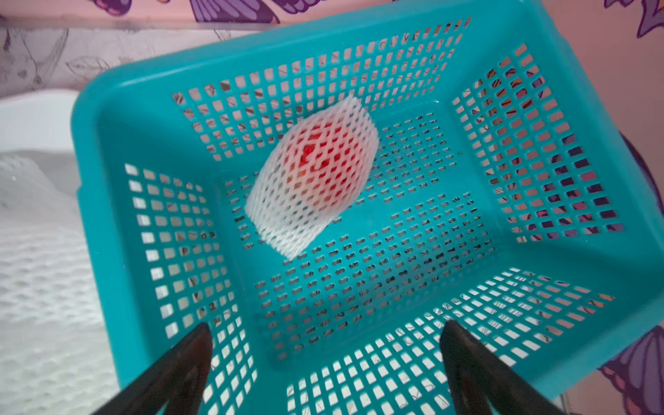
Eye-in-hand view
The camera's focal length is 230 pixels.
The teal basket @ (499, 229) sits 26 centimetres from the gripper's fingertips.
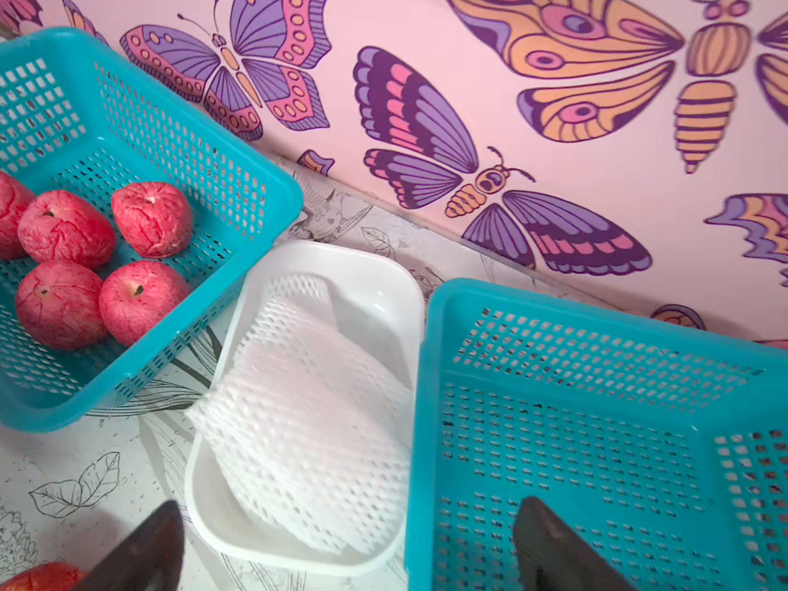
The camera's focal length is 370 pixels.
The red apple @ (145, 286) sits 28 centimetres from the gripper's fingertips.
